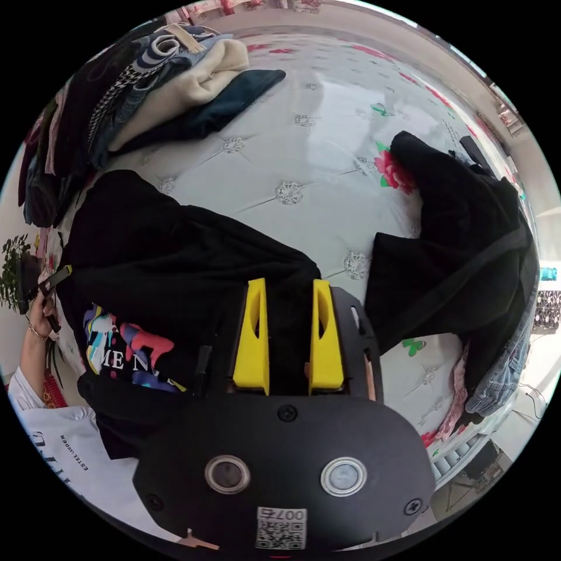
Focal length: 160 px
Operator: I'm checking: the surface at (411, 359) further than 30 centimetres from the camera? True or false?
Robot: False.
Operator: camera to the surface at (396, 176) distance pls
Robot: 14 centimetres.
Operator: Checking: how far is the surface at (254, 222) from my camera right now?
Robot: 16 centimetres.
